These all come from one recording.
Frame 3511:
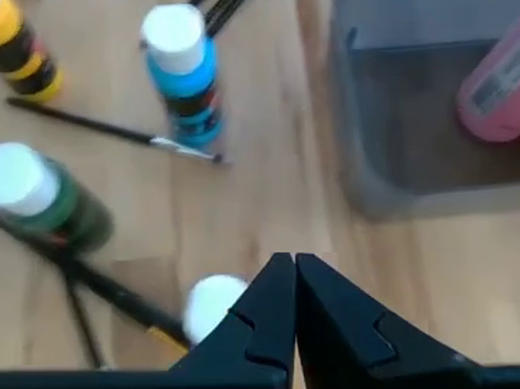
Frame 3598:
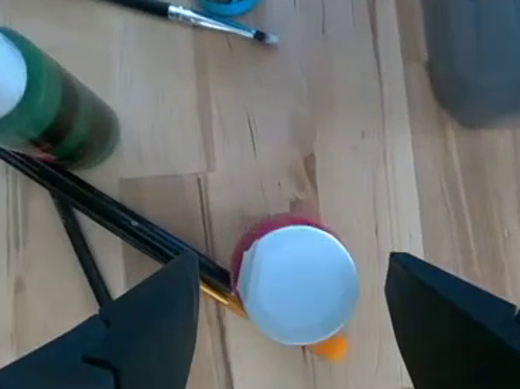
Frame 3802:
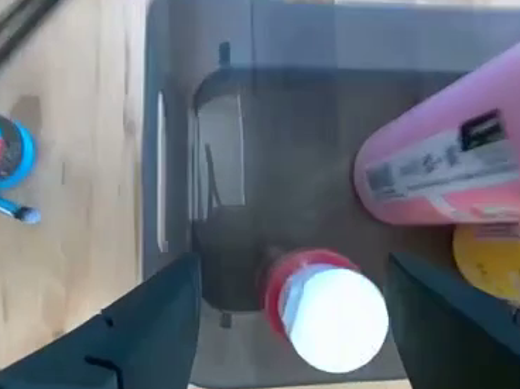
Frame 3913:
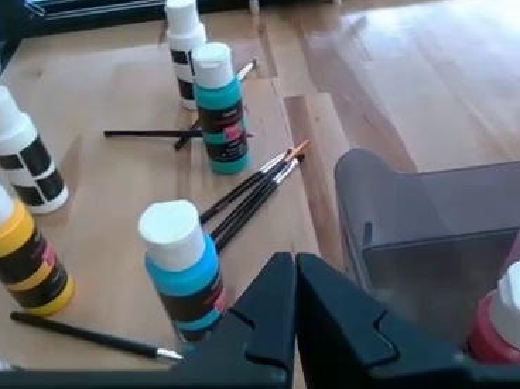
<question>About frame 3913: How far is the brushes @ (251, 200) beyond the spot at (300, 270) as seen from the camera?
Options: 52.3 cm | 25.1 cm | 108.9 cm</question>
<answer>25.1 cm</answer>
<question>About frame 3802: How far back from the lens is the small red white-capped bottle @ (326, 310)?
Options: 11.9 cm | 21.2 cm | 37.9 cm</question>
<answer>11.9 cm</answer>
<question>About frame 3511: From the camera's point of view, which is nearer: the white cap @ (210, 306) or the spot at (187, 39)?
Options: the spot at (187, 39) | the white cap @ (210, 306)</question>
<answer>the white cap @ (210, 306)</answer>
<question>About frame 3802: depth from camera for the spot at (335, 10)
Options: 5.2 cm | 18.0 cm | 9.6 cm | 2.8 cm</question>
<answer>18.0 cm</answer>
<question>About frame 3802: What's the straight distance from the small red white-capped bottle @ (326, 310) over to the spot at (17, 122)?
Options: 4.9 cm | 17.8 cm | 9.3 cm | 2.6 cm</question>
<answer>17.8 cm</answer>
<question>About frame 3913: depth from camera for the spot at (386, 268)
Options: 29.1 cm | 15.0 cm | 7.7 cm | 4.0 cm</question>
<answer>29.1 cm</answer>
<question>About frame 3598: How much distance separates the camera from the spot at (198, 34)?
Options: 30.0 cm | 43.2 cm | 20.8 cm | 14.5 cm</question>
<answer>20.8 cm</answer>
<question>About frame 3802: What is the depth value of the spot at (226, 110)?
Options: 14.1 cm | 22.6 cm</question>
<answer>22.6 cm</answer>
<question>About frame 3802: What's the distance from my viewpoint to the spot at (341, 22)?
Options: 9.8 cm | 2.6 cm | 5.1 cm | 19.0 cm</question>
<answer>19.0 cm</answer>
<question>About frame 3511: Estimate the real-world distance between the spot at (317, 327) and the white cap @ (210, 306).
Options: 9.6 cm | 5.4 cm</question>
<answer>9.6 cm</answer>
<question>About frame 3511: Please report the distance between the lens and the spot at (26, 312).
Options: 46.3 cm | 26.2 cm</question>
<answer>26.2 cm</answer>
